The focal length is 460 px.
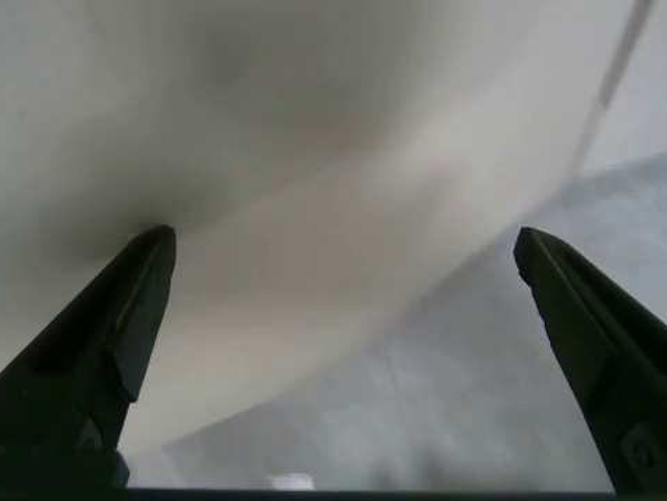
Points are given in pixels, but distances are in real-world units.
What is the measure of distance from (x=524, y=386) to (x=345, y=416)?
0.879ft

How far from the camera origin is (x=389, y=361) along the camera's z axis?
689mm

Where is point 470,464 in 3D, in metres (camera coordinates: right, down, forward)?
(0.185, 0.290, 0.622)

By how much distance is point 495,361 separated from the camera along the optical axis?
0.625m

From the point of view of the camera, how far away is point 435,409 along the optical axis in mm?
651

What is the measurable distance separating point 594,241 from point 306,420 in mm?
496

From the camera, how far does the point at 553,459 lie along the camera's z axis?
579 mm

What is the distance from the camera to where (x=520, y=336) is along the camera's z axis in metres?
0.616

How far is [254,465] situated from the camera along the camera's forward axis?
769mm

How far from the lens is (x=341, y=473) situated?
0.702 metres

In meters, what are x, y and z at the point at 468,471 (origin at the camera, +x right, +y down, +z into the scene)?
(0.183, 0.300, 0.621)

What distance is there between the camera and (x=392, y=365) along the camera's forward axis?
68.7cm

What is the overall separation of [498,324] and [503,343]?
0.082 ft

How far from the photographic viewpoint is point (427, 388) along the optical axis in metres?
0.660

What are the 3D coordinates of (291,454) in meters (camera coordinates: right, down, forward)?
(-0.071, 0.336, 0.743)

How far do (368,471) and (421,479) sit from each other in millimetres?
81

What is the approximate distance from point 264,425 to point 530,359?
0.438m

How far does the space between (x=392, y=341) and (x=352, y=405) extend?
120mm
